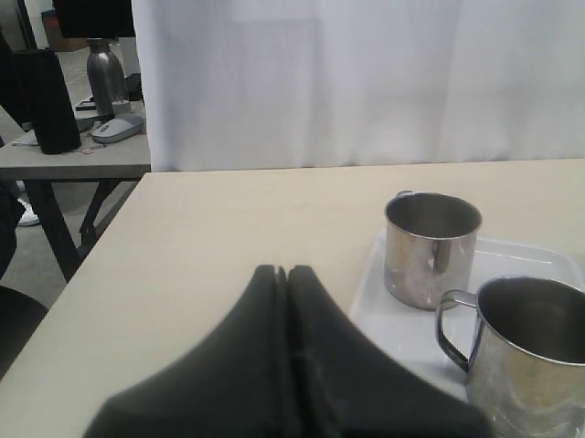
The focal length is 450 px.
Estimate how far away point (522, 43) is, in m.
0.60
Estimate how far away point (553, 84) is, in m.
0.63
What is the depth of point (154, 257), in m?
0.52
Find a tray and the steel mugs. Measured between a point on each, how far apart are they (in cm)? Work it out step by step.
Tray: at (402, 324), depth ≈ 40.7 cm
Steel mugs: at (431, 246), depth ≈ 39.0 cm
Difference in the image plane ≈ 7.5 cm
Depth difference = 40.7 − 39.0 = 1.7 cm
Straight-line distance = √(difference in the image plane² + depth difference²) = √(7.5² + 1.7²) = 7.7 cm
